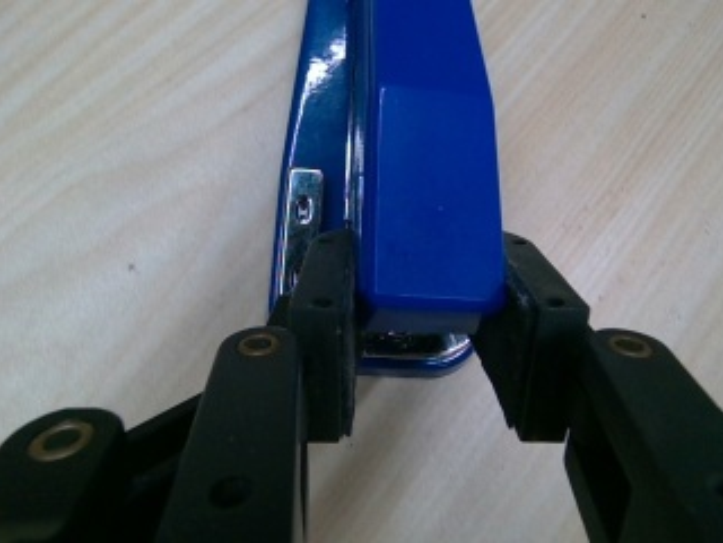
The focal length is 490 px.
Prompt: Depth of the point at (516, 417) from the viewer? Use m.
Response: 0.082 meters

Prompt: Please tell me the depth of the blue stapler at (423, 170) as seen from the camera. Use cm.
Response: 9.0 centimeters

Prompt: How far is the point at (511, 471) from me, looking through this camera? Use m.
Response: 0.131 meters

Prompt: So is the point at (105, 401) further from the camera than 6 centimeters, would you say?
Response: Yes

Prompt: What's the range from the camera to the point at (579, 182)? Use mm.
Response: 154 millimeters

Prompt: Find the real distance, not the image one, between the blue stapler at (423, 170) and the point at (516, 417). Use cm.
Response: 4.6 centimeters

